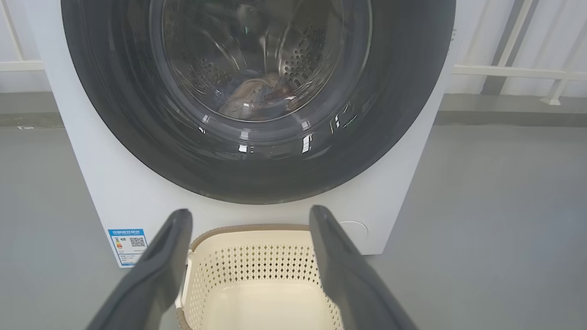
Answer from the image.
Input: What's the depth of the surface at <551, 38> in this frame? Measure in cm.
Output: 131.3 cm
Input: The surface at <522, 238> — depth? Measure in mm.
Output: 805 mm
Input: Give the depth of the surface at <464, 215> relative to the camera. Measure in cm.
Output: 86.9 cm
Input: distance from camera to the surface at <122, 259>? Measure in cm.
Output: 56.5 cm
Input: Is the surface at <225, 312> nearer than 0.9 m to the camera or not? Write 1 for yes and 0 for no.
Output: 1
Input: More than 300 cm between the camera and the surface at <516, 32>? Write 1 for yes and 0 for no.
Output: 0
